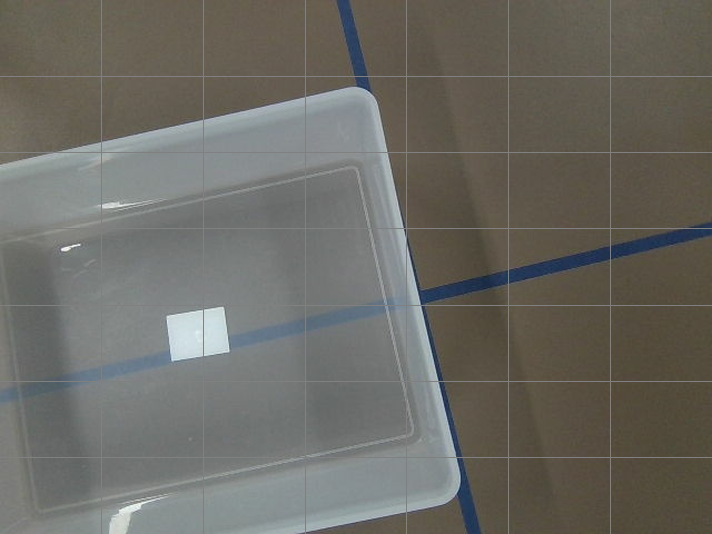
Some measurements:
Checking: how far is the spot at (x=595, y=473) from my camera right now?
The estimated depth of the spot at (x=595, y=473) from the camera is 37.7cm.

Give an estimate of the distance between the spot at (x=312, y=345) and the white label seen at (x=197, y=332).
In the real scene, the spot at (x=312, y=345) and the white label seen at (x=197, y=332) are separated by 8.8cm, point to point.

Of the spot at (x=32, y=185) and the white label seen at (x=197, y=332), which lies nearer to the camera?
From the camera's viewpoint, the closer of the spot at (x=32, y=185) and the white label seen at (x=197, y=332) is the spot at (x=32, y=185).

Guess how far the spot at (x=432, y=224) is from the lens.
The scene depth at the spot at (x=432, y=224) is 39.8cm.

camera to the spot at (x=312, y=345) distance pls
Looking through the camera, the spot at (x=312, y=345) is about 39.1cm away.

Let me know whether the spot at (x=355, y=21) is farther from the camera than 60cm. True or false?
False.

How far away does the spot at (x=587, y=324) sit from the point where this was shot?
From the viewpoint of this photo, the spot at (x=587, y=324) is 38.7cm away.

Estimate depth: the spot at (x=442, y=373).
The camera's distance to the spot at (x=442, y=373) comes out to 38.7cm.

